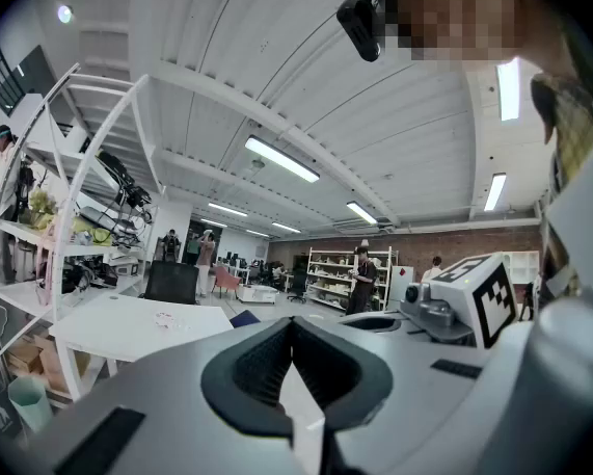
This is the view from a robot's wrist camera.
How far is the surface at (406, 170) from me, looking through this camera?
A. 3.25m
B. 2.20m
C. 1.49m
D. 4.79m
B
depth of the surface at (232, 248)
A. 8.21m
B. 5.40m
C. 3.56m
B
is the wrapper at (164, 319) nearer to camera compared to the surface at (298, 300)
A. Yes
B. No
A
farther from camera: the surface at (267, 107) or the surface at (331, 272)?
A. the surface at (267, 107)
B. the surface at (331, 272)
B
Depth reading at the surface at (162, 165)?
A. 19.17m
B. 2.81m
C. 10.11m
D. 5.34m
B
what depth is the surface at (216, 170) at
A. 7.32m
B. 11.47m
C. 4.67m
D. 2.98m
D
